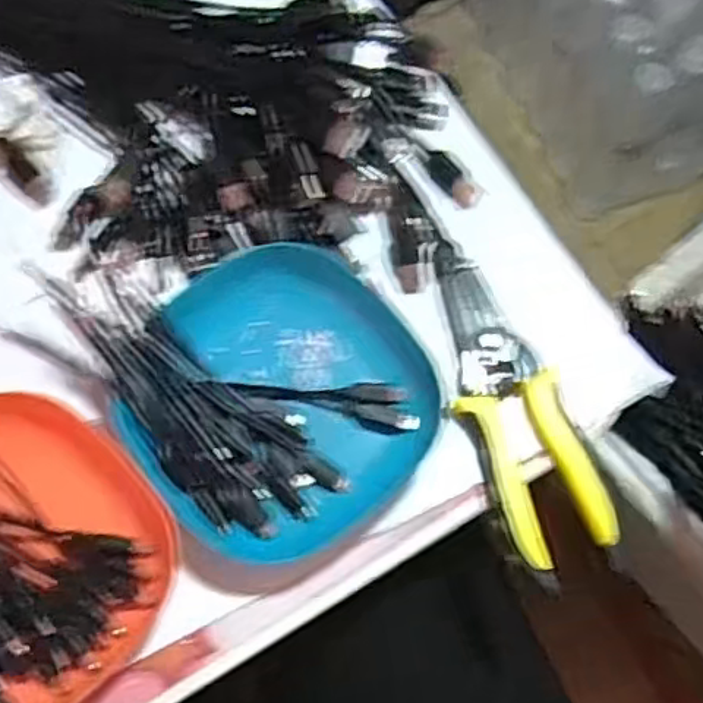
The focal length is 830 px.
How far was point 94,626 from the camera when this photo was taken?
0.363 m

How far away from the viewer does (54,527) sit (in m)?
0.379

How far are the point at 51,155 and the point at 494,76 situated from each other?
30.52 inches

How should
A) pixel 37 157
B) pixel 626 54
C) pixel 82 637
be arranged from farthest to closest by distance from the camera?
pixel 626 54
pixel 37 157
pixel 82 637

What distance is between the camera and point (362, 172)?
1.441 ft

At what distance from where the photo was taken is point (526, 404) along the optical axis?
416 mm

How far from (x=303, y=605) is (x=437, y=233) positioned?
0.673 ft

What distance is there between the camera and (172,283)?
17.16 inches

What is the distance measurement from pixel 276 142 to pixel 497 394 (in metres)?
0.169

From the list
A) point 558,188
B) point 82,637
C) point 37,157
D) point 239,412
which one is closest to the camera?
point 82,637

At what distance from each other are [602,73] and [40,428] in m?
0.723

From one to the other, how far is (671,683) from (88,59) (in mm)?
739

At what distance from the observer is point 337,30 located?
1.577 ft

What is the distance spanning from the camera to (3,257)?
17.06 inches

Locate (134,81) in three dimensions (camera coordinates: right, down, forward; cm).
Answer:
(-12.0, -14.6, 46.1)

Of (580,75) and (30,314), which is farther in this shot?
(580,75)

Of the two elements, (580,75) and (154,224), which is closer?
(154,224)

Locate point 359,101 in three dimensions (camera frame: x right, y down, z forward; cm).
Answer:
(0.3, -13.0, 44.9)

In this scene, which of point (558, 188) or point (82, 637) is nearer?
point (82, 637)

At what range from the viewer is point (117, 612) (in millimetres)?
366

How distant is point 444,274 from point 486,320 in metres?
0.034

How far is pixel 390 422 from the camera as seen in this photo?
40.7 cm

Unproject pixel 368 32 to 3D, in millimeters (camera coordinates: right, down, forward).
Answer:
(8, -178, 485)
